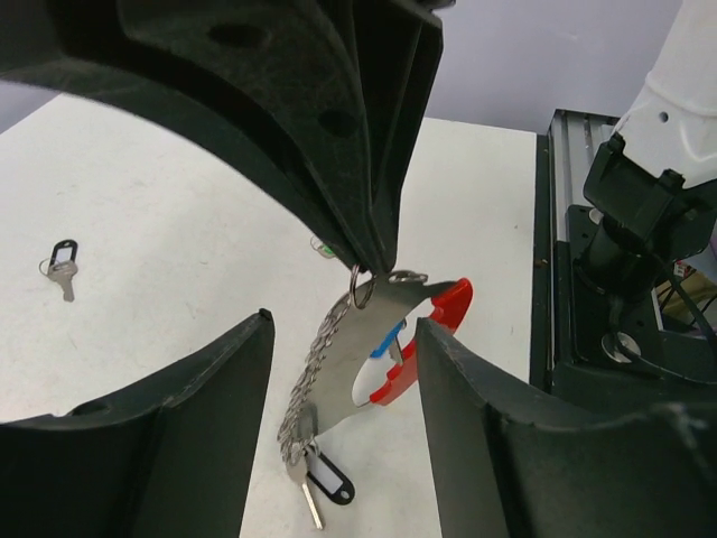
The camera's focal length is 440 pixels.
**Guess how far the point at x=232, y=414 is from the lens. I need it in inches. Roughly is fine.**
Approx. 4 inches

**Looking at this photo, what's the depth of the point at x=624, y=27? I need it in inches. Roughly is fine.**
Approx. 20 inches

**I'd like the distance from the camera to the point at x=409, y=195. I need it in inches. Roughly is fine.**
Approx. 20 inches

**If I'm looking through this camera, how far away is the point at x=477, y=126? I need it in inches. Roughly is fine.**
Approx. 23 inches

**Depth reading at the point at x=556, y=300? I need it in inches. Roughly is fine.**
Approx. 16 inches

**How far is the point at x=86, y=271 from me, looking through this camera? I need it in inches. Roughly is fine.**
Approx. 17 inches

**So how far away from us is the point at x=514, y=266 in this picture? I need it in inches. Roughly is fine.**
Approx. 17 inches

